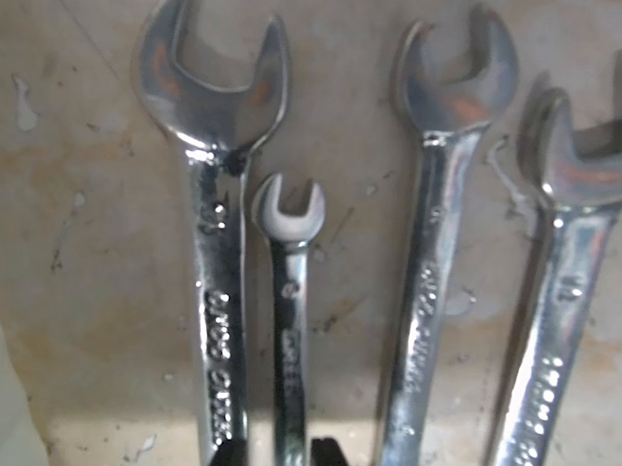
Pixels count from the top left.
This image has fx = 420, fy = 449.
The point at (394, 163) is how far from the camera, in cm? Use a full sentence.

The estimated depth of the point at (394, 163) from the camera is 9.1 centimetres.

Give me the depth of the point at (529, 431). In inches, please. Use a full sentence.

The estimated depth of the point at (529, 431) from the camera is 4.4 inches.

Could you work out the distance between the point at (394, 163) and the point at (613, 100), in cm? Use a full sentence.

From the point at (394, 163) to the point at (613, 100) it is 4.4 centimetres.

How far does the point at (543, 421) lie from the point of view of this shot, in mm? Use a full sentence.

The z-distance from the camera to the point at (543, 421) is 110 millimetres.

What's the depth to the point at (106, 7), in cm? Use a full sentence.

Along the camera's viewing axis, the point at (106, 7) is 7.5 centimetres out.

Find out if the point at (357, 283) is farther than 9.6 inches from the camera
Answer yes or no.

no

